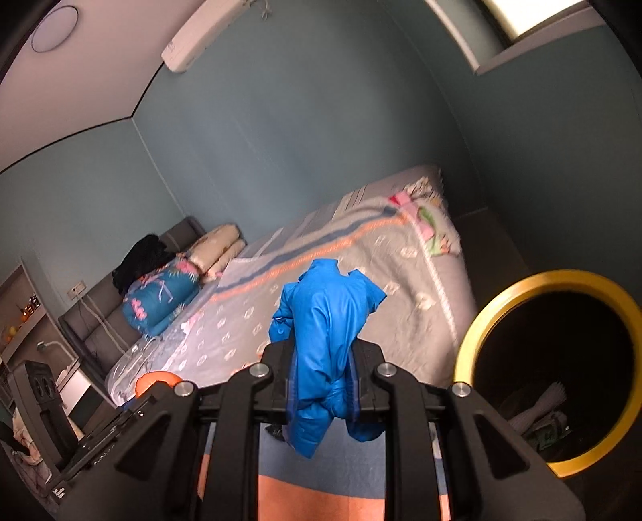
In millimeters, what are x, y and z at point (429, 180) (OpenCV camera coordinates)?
(578, -431, 1195)

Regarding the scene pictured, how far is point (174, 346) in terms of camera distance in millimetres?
1062

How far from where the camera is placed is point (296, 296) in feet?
0.382

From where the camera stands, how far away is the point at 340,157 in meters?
1.671

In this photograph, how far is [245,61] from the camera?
1405 mm

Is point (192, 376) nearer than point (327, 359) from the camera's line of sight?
No

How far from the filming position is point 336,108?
1.471 m

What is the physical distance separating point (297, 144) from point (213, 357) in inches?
61.24

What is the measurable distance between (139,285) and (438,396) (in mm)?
1853

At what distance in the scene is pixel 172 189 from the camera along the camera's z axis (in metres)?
2.375

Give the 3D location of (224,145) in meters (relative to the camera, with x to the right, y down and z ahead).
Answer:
(-0.870, -1.013, 1.887)

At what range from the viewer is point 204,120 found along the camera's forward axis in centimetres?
179.9

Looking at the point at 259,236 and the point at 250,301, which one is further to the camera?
the point at 259,236

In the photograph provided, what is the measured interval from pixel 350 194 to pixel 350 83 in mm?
820

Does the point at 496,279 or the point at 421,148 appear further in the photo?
the point at 421,148

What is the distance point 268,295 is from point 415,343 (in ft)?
2.033

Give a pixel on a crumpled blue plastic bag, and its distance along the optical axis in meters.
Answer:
(327, 341), 0.098 meters

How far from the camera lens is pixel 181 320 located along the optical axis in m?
1.369

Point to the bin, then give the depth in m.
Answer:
(498, 321), 0.263 m
